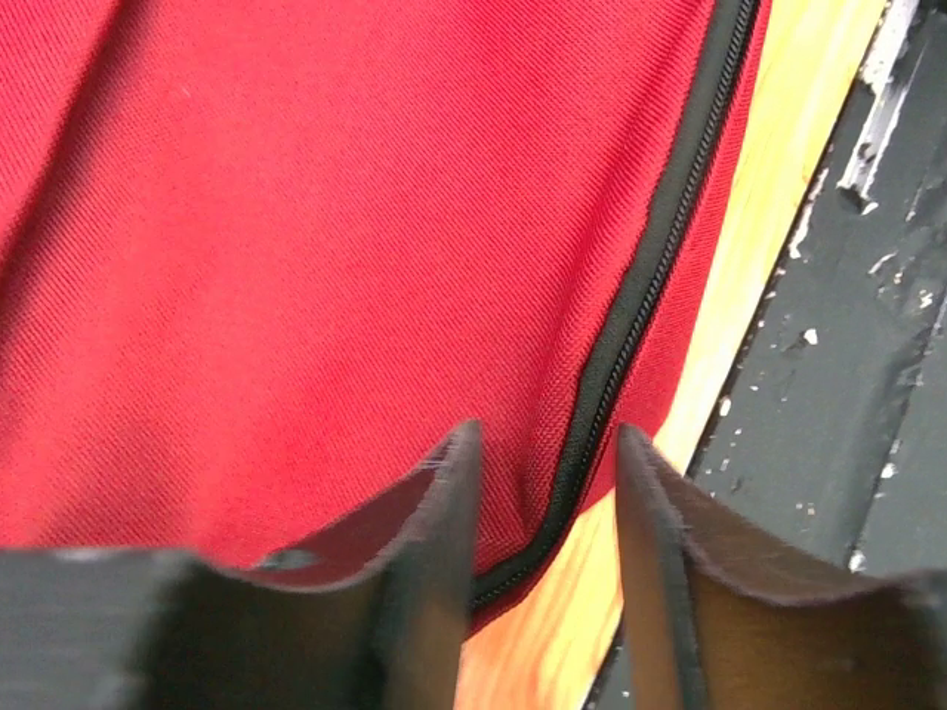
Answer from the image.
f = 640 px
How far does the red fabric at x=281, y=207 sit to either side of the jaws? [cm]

left: 7.0 centimeters

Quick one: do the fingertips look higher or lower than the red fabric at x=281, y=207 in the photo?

lower

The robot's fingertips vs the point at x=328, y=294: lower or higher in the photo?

lower

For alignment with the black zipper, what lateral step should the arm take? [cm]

left: 1.2 centimeters

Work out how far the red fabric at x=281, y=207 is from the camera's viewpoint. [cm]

16.7 centimeters

